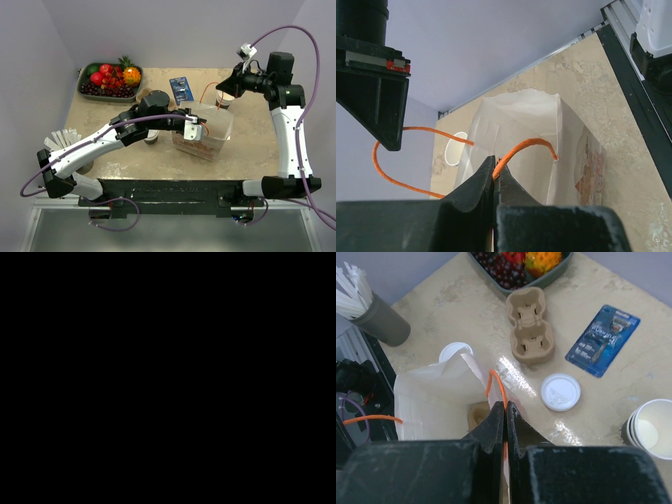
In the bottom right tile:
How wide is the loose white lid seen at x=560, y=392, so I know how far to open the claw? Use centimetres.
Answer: 9.3 cm
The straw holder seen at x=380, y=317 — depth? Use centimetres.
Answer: 59.8 cm
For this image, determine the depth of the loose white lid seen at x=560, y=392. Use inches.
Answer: 19.6 in
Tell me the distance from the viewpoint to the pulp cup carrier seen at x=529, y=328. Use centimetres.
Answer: 52.4 cm
